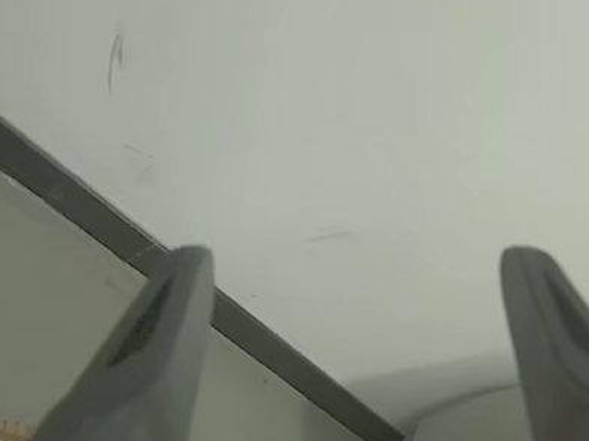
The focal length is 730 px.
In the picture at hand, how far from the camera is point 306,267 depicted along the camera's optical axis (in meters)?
0.764

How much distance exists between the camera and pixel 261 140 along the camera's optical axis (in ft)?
2.168

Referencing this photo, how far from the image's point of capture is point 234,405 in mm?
811

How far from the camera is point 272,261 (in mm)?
763

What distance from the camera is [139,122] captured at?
66.2cm

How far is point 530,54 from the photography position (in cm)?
56.9

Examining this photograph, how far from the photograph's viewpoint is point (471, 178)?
0.661 meters

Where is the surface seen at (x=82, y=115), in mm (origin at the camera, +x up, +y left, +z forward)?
(94, 186, 662)

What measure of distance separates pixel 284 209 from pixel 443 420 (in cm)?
30.8

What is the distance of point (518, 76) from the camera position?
58.4 cm

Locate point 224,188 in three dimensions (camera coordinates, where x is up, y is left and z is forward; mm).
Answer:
(31, 65, 704)

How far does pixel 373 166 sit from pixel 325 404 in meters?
0.373

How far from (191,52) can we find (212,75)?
0.026 meters

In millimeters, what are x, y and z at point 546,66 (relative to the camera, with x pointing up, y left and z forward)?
(126, -205, 575)

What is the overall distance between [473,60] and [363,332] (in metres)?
0.360

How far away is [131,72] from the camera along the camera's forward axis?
2.057 ft
